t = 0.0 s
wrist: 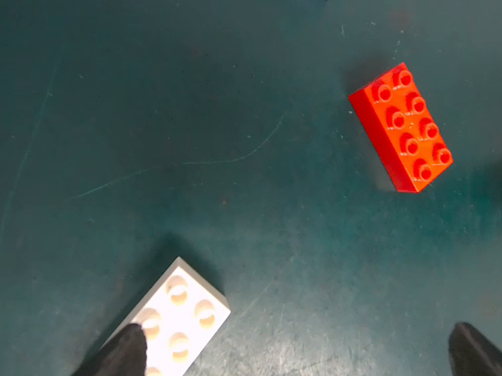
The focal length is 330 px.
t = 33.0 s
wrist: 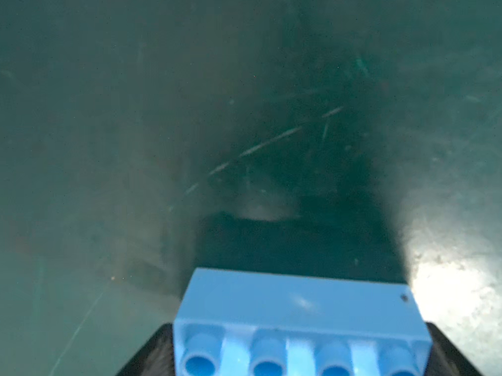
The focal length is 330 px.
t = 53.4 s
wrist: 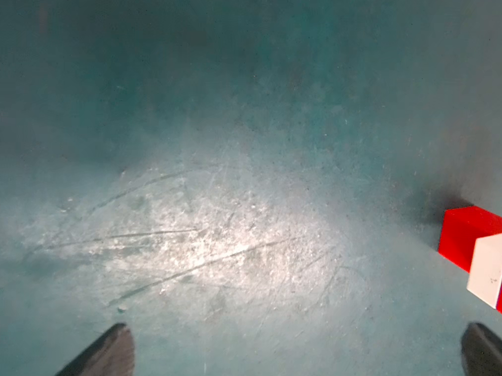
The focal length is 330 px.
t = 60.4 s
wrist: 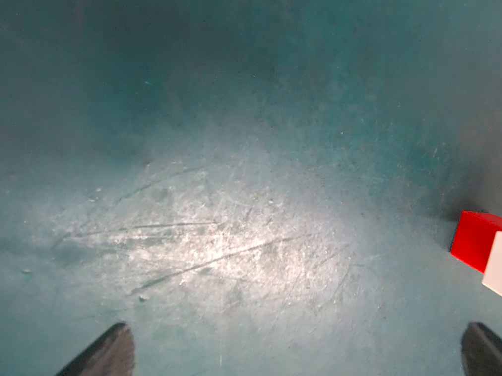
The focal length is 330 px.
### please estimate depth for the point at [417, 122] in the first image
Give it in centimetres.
approximately 17 cm

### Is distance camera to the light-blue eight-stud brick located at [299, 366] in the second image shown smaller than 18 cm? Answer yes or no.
yes

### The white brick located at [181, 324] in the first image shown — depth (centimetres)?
approximately 15 cm

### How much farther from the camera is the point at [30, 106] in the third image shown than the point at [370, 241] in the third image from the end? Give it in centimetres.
4 cm

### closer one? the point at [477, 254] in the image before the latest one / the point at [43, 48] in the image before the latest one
the point at [43, 48] in the image before the latest one

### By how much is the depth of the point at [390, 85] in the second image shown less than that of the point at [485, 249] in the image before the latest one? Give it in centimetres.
10 cm

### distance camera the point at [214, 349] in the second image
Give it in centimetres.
approximately 8 cm

